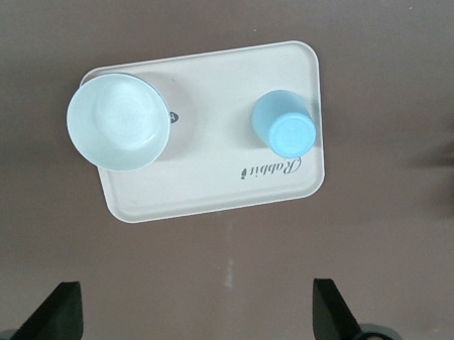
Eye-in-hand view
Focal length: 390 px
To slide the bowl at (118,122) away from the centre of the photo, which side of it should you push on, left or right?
right
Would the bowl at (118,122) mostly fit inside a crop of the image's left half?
yes
